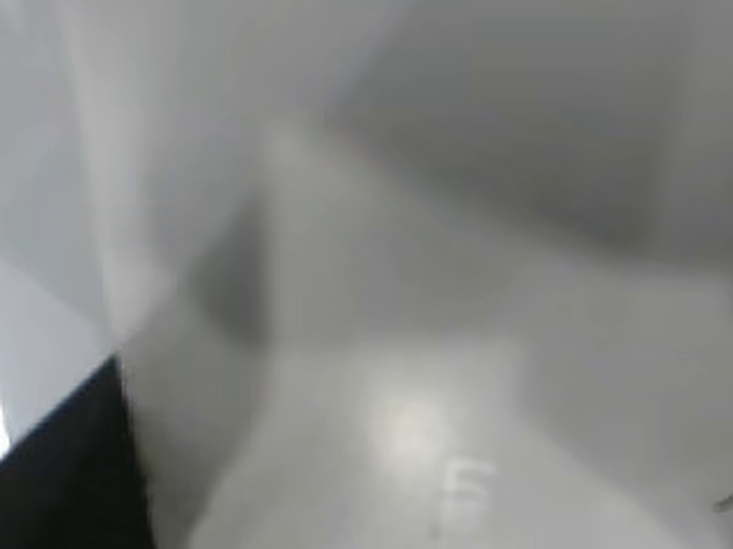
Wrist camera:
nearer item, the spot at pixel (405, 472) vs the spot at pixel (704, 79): The spot at pixel (704, 79)
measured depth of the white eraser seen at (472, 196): 9.4cm
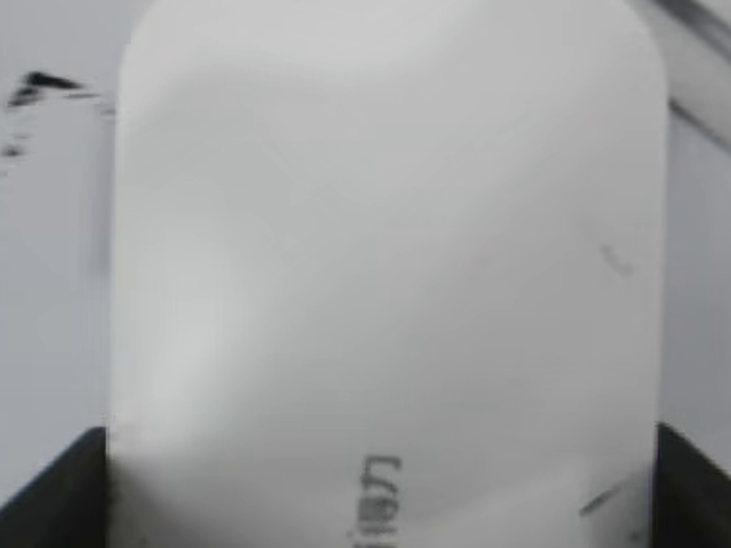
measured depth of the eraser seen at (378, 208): 10.1cm
